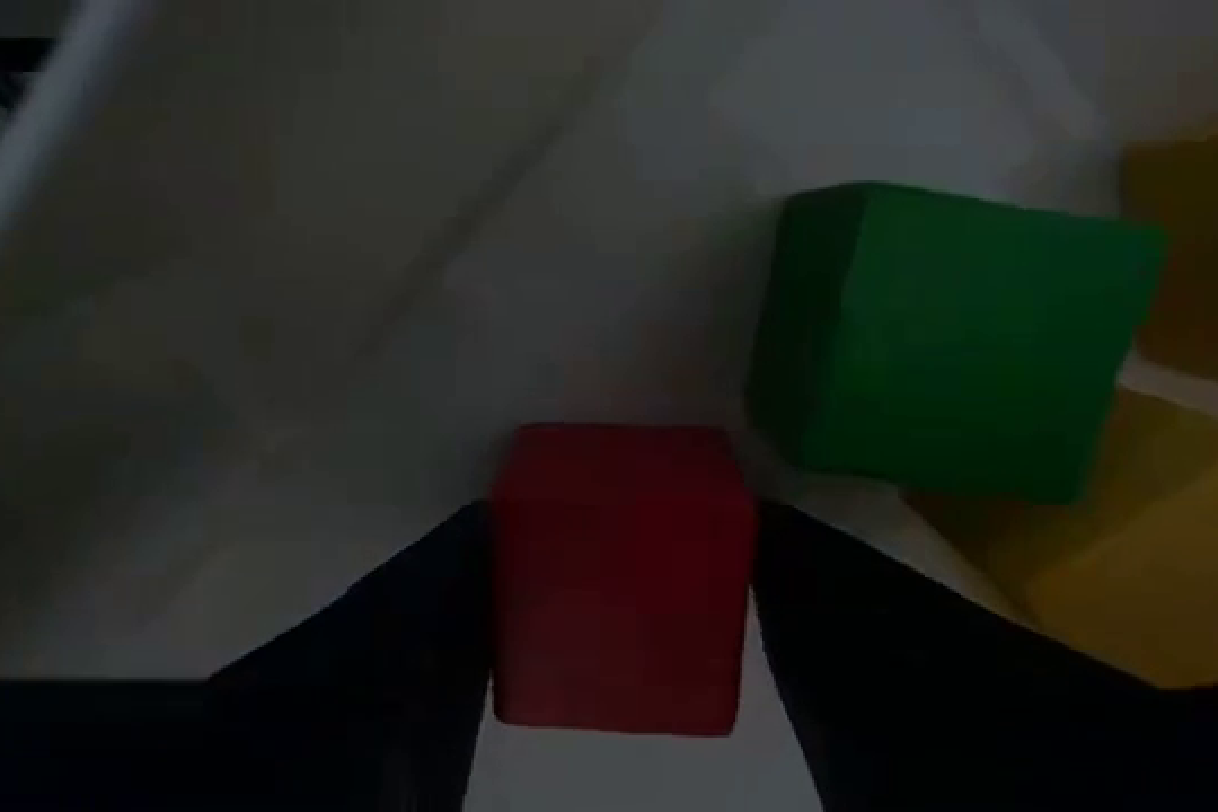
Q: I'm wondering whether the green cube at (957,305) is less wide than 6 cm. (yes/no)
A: yes
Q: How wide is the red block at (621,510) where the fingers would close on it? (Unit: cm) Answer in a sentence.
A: It's about 2.9 cm across.
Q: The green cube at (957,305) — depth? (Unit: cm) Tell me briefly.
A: Estimated at 7.1 cm.
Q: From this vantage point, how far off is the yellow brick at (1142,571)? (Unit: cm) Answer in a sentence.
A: It's roughly 7.8 cm from the lens.
